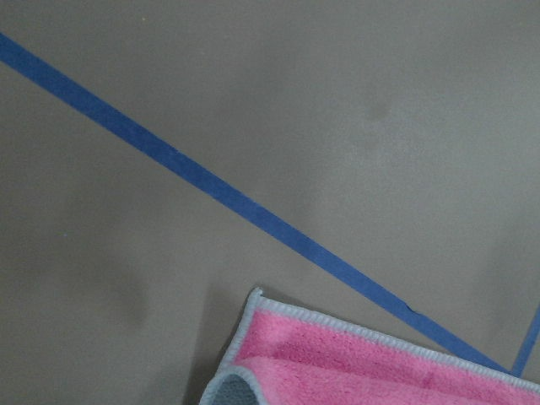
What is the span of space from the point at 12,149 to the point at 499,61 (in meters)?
0.281

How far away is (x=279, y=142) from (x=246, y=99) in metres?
0.027

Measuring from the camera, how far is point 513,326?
25.7cm

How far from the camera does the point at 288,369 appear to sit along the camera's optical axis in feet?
0.656

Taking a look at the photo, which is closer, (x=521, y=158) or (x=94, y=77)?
(x=94, y=77)

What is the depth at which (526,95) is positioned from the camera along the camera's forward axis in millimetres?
259

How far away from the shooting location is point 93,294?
17.8 cm

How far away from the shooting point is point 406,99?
9.05 inches

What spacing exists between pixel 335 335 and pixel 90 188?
145 millimetres

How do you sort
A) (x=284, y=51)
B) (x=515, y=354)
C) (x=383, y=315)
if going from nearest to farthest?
(x=284, y=51)
(x=383, y=315)
(x=515, y=354)

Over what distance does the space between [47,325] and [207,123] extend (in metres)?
0.117

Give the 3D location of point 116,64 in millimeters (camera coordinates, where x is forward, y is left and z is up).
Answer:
(180, 71, 64)

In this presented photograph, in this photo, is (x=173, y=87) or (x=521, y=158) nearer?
(x=173, y=87)

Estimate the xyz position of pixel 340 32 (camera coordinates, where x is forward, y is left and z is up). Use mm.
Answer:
(216, -39, 95)

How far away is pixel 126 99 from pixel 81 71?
0.022 meters

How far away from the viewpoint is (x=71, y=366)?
17.5 cm

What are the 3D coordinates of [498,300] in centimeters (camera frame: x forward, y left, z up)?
(25.3, -14.8, -6.3)

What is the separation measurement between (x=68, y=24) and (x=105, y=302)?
127 mm

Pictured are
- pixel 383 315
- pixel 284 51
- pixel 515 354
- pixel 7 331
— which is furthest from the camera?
pixel 515 354

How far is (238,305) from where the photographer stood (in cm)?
20.0

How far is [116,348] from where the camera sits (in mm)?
181

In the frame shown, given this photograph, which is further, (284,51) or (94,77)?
(284,51)

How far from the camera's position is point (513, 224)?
0.841 feet
